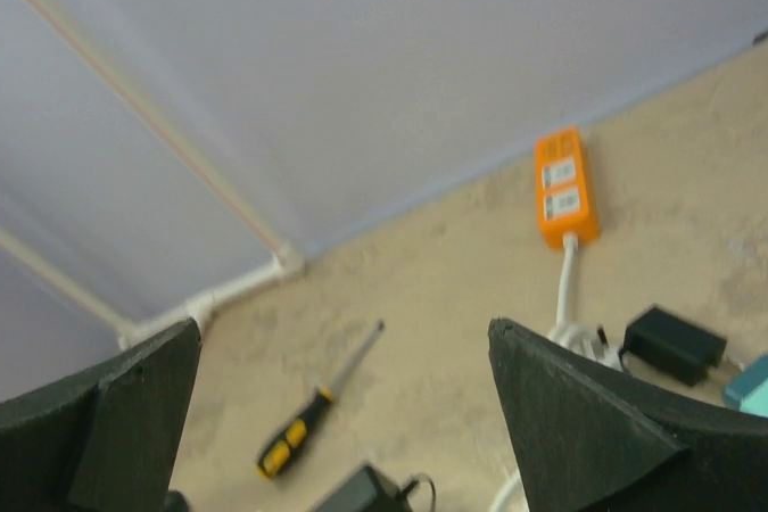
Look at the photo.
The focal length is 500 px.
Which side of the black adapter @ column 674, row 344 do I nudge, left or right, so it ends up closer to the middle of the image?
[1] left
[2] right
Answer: [2]
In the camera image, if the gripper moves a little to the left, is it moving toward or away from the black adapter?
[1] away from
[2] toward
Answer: [1]
